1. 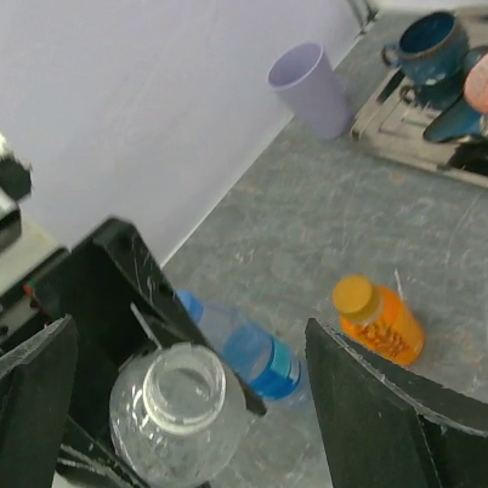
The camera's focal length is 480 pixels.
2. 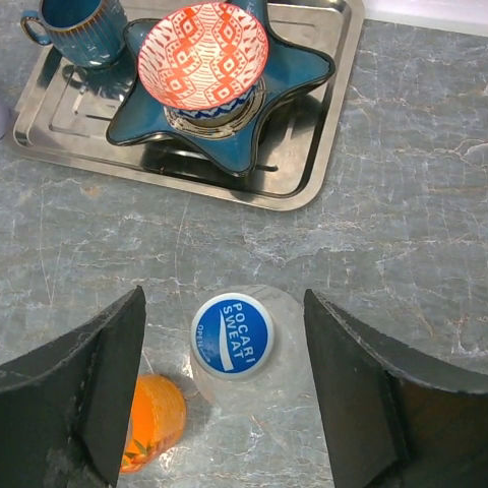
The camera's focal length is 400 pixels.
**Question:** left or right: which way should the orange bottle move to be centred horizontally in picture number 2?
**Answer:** Right.

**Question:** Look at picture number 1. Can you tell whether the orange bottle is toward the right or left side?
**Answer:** Right.

